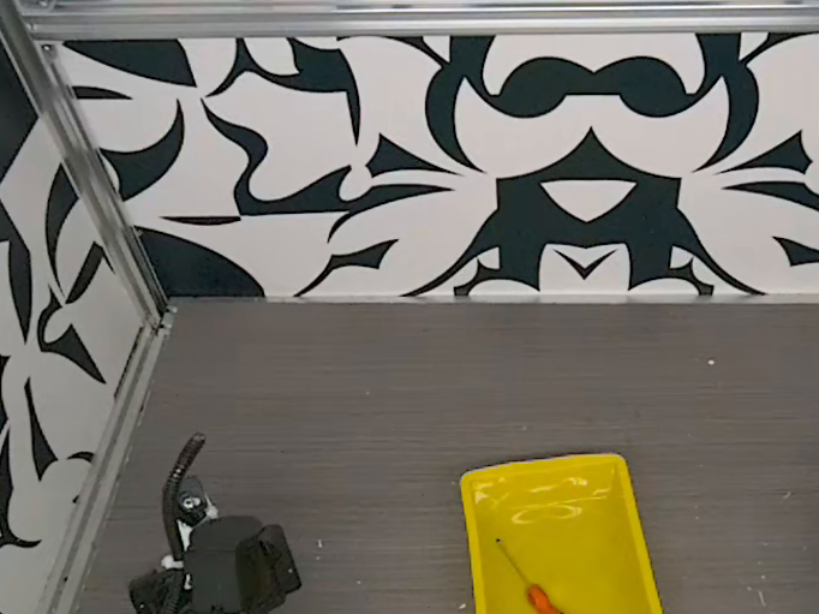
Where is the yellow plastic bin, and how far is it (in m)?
(569, 600), 0.946 m
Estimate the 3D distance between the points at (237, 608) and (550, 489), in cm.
42.4
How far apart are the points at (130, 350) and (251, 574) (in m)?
0.67
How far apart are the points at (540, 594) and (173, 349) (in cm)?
62.9
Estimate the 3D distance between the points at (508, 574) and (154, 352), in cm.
60.8
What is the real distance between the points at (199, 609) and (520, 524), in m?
0.40
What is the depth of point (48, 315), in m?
1.05
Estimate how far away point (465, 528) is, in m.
0.93
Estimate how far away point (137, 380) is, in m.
1.22
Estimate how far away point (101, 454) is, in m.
1.15
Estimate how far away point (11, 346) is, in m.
0.97
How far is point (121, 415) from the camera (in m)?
1.19
